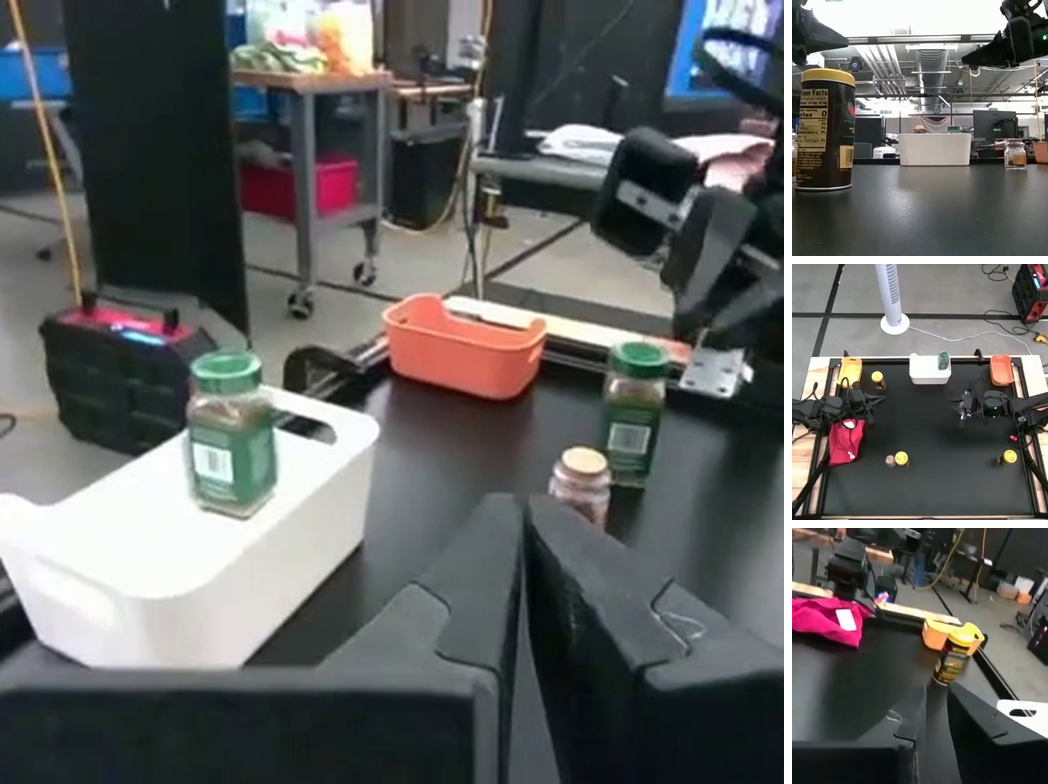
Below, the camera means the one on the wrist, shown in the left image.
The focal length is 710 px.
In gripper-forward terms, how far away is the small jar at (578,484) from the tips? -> Around 32 cm
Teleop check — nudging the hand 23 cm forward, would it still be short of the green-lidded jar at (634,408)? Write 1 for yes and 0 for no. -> 1
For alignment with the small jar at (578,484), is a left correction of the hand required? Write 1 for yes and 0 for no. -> 0
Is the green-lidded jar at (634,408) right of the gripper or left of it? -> Right
